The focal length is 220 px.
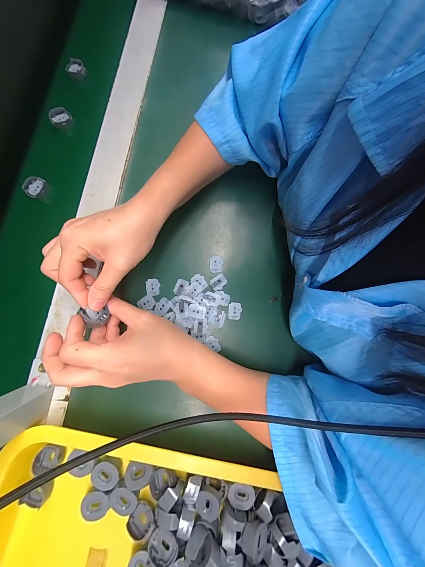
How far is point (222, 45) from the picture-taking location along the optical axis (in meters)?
0.335

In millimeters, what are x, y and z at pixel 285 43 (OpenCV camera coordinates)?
(67, -223, 183)

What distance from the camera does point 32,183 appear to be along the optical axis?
300mm

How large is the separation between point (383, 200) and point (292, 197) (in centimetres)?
9.4

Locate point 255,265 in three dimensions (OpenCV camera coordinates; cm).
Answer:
(6.1, -2.8, 30.6)

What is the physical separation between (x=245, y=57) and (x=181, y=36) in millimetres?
205

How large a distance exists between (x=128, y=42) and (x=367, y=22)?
1.205ft

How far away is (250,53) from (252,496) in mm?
474

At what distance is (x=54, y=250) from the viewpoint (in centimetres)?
20.7

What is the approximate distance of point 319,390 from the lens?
219mm

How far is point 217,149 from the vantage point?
239 mm

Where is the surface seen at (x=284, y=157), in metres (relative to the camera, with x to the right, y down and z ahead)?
(0.085, -0.149, 0.244)

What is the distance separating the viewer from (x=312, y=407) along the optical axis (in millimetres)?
230

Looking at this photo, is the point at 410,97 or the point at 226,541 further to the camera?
the point at 226,541

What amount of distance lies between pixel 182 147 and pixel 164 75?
198 mm

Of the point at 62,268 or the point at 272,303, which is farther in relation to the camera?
the point at 272,303

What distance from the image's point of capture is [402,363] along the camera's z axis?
16.5cm

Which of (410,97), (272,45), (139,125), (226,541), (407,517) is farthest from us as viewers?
(139,125)

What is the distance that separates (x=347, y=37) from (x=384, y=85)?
0.061m

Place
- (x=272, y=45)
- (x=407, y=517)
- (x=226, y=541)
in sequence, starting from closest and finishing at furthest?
(x=407, y=517) < (x=272, y=45) < (x=226, y=541)

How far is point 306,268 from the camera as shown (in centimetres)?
24.3

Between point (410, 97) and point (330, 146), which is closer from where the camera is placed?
point (410, 97)

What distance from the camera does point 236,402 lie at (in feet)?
0.741
